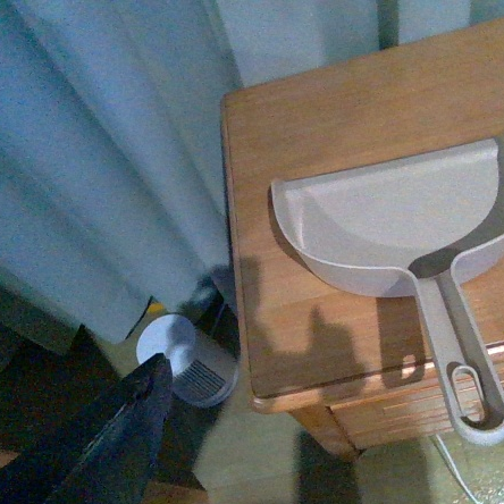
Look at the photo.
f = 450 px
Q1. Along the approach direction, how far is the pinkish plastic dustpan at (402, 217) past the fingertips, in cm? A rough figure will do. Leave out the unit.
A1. 31

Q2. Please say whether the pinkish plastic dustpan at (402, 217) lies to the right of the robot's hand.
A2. Yes.

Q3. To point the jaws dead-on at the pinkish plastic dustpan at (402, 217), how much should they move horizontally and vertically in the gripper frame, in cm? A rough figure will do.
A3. 8 to the right, 9 down

